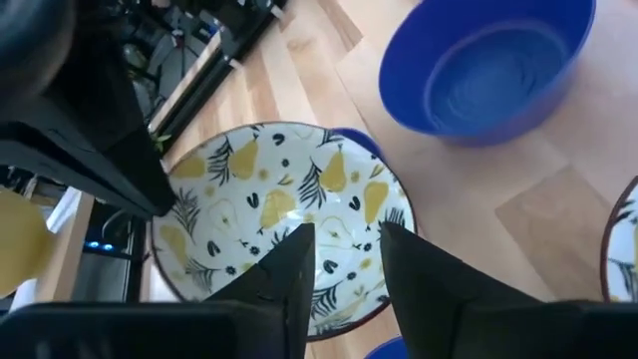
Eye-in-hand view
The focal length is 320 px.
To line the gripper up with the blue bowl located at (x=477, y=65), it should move 11cm right and 6cm up.
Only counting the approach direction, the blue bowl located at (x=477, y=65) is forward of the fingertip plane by 16cm.
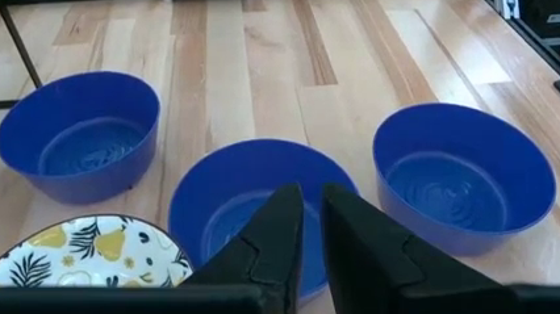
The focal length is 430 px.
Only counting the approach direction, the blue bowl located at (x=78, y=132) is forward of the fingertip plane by 27cm.
